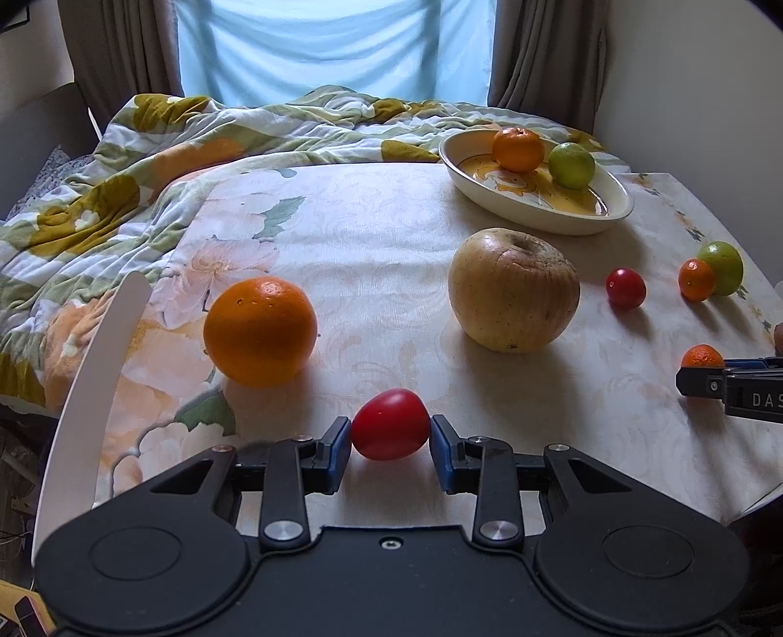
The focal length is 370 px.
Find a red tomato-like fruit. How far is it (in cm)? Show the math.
Position in the image: (390, 428)
Opposite edges: (357, 450), (423, 404)
Apparent size = sqrt((423 - 357)**2 + (450 - 404)**2) = 80 px
Real size ~ 3.2 cm
Depth = focal length * real size / apparent size = 370 * 3.2 / 80 = 14.8 cm
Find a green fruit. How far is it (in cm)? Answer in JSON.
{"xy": [572, 166], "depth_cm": 30.2}
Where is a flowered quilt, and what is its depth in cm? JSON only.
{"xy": [118, 217], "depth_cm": 64.1}
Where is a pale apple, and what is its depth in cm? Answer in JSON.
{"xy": [512, 286], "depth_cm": 15.8}
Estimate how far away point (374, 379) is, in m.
0.188
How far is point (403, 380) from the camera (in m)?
0.187
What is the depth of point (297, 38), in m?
1.021
